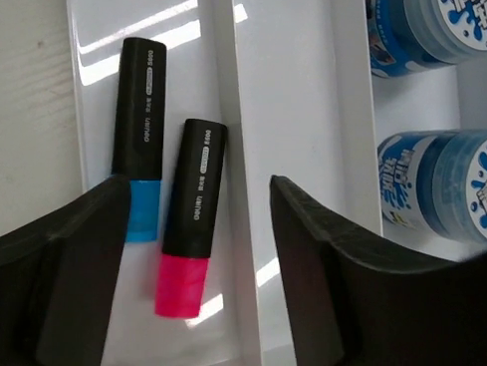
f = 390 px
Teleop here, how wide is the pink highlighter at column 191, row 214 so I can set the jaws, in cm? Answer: 2.5 cm
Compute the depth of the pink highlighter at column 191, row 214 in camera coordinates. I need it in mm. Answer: 202 mm
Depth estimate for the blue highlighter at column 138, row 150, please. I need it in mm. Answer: 196 mm
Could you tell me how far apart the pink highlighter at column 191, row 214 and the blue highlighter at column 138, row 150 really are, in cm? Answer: 4.3 cm
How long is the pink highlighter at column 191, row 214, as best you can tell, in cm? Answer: 10.5 cm
